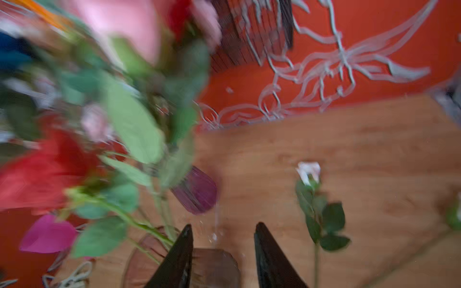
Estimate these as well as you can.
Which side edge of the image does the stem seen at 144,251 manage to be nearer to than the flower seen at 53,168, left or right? right
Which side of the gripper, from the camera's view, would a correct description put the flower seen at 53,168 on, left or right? left
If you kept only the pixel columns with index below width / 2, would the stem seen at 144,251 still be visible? yes
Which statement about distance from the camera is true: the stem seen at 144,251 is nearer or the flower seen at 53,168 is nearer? the flower is nearer
